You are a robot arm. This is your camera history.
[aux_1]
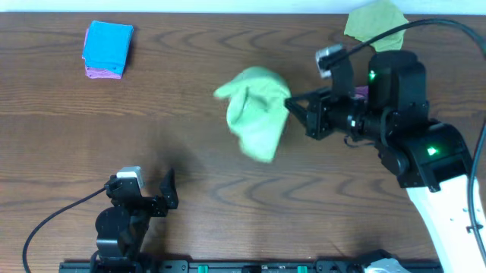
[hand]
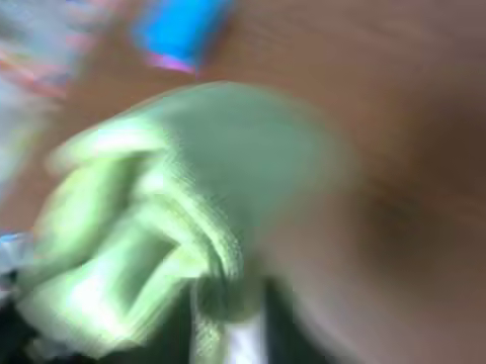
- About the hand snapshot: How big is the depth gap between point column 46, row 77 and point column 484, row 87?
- 50.3 centimeters
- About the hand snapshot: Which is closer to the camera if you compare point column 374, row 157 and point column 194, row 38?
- point column 374, row 157
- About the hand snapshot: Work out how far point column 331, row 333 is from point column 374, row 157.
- 22.0 centimeters
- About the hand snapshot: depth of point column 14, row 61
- 83.9 centimeters
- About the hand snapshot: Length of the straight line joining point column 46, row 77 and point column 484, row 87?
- 100.0 centimeters
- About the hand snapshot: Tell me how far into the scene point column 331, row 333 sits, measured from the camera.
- 38.3 centimeters
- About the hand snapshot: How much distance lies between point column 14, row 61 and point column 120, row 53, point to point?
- 30.9 centimeters
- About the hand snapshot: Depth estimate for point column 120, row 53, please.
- 79.8 centimeters
